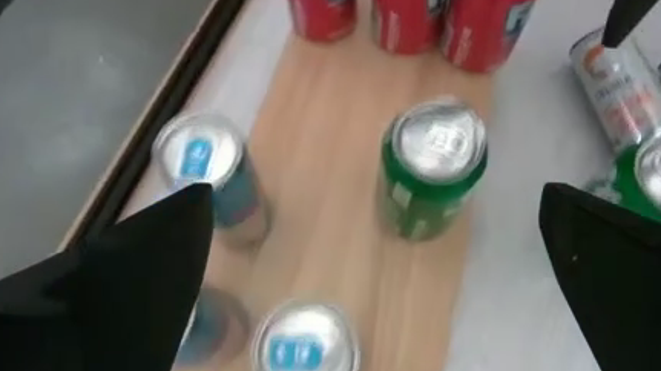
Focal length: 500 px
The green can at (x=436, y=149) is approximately 5.9 centimeters in width.
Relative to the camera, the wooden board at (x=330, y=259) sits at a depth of 37.8 centimeters.
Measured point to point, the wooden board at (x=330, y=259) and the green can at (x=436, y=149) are 14.2 centimeters apart.
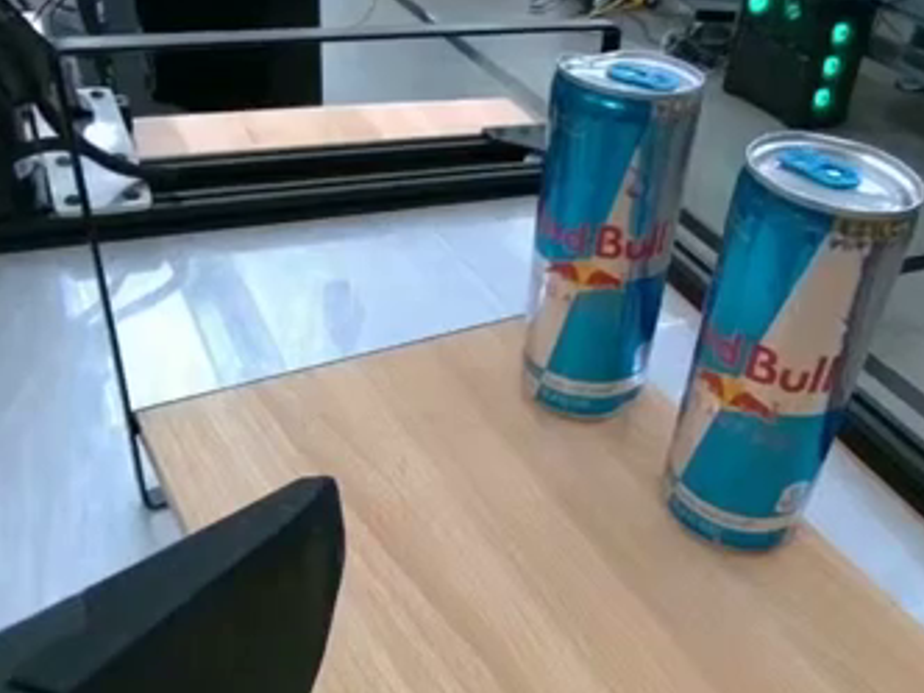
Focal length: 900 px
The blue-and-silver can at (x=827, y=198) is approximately 5.1 centimeters in width.
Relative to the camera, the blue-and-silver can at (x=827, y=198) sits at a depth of 24.8 centimeters.
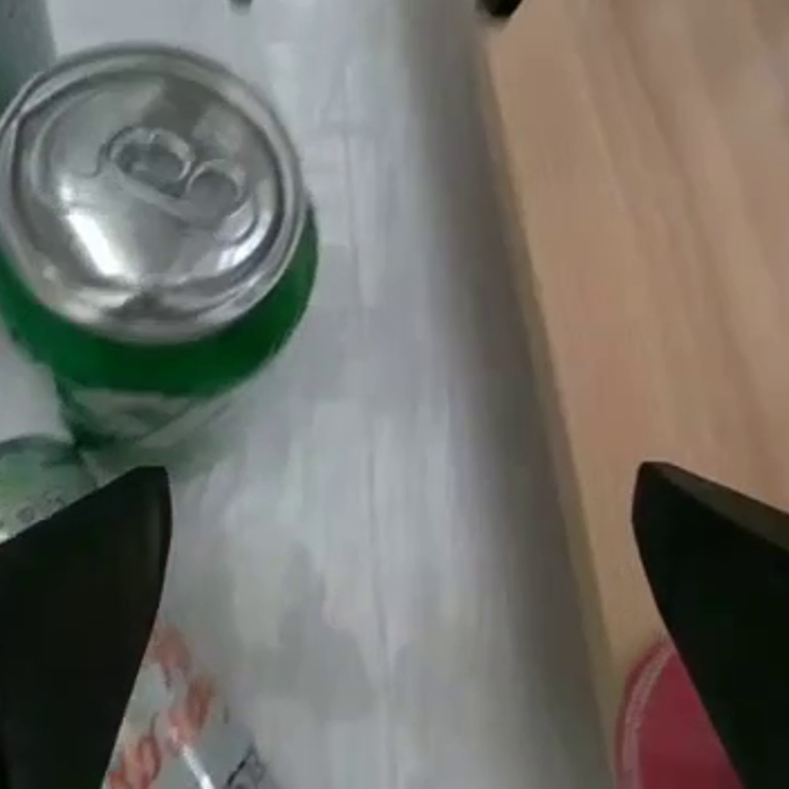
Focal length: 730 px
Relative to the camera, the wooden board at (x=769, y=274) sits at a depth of 24.5 centimeters.
